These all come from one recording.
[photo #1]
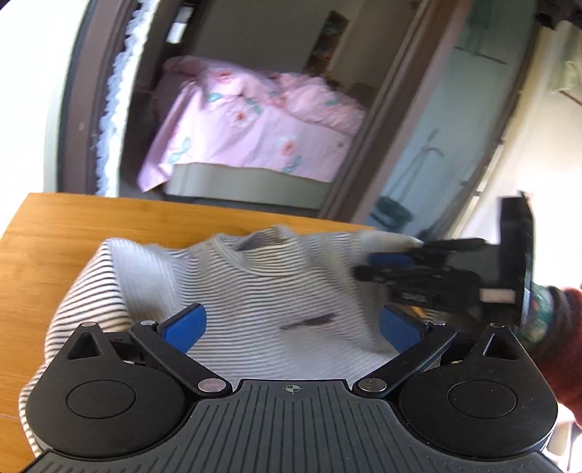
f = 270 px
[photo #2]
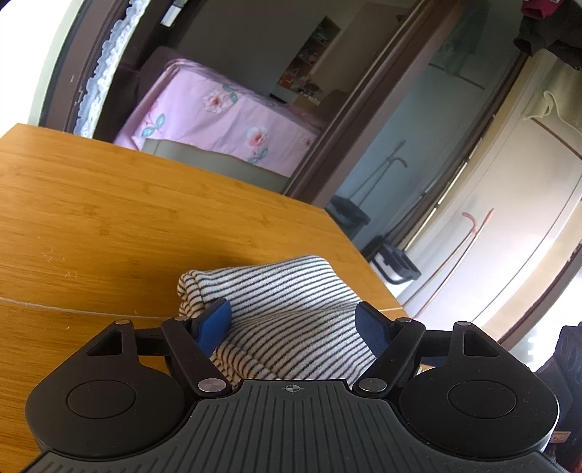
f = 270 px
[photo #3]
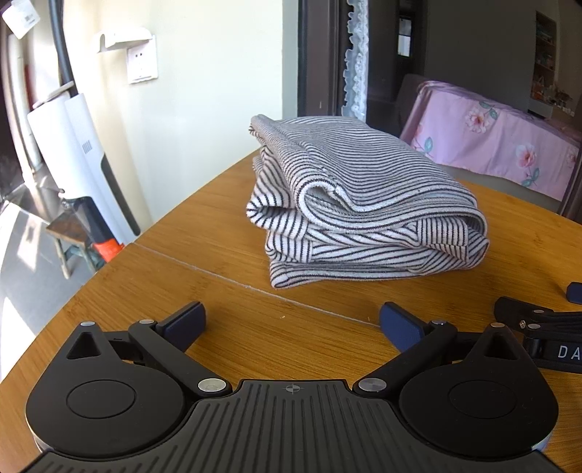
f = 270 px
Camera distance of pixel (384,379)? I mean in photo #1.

approx. 6.2 centimetres

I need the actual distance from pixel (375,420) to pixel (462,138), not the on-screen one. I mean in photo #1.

approx. 163.8 centimetres

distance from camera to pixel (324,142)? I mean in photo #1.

approx. 136.9 centimetres

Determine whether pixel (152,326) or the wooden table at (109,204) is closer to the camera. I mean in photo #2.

pixel (152,326)

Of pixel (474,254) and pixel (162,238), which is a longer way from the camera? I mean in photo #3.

pixel (162,238)

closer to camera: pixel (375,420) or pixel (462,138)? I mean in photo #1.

pixel (375,420)

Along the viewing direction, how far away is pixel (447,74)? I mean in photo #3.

approx. 225.9 centimetres

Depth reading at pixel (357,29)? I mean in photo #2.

approx. 286.7 centimetres

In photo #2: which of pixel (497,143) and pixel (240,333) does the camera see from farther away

pixel (497,143)

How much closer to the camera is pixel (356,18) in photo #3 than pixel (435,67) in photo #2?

76.1 centimetres

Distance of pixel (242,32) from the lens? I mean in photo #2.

approx. 248.8 centimetres

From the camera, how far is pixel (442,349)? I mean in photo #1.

approx. 7.4 centimetres

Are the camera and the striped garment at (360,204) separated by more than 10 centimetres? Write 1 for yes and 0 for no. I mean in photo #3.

1

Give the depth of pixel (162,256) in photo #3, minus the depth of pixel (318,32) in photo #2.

-273.8 centimetres

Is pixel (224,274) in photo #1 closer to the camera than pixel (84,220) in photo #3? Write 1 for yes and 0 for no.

1

